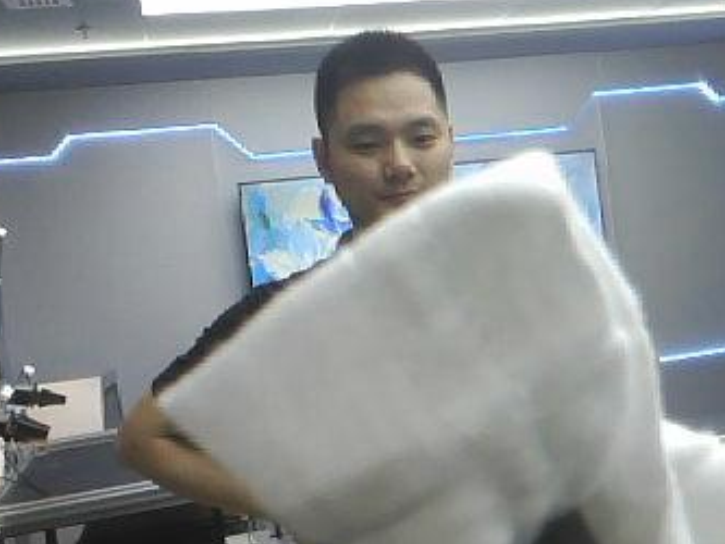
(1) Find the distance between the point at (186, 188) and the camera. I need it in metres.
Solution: 5.86 m.
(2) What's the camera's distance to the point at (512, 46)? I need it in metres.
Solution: 5.73 m.
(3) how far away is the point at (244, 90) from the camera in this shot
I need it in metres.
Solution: 5.90 m.
